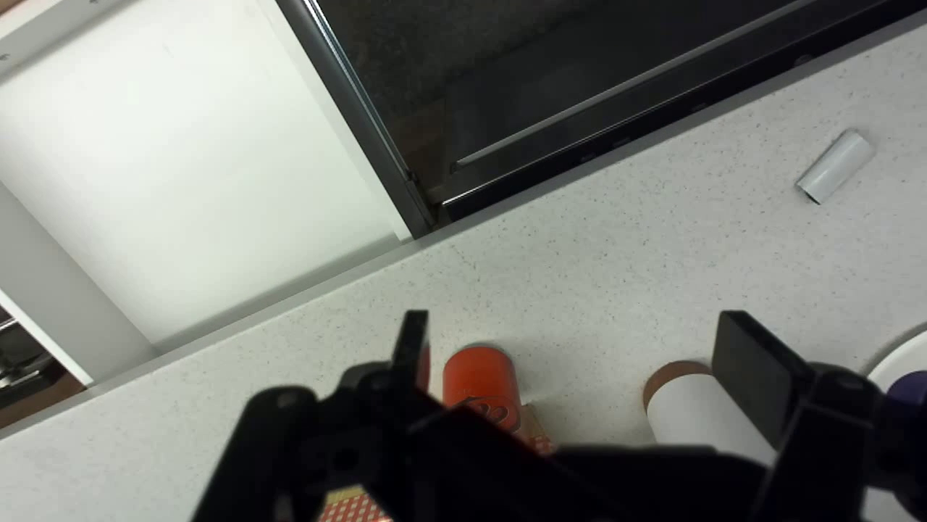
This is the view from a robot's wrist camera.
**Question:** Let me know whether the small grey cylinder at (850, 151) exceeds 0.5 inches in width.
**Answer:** Yes.

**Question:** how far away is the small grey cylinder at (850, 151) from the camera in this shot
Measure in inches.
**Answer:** About 15.7 inches.

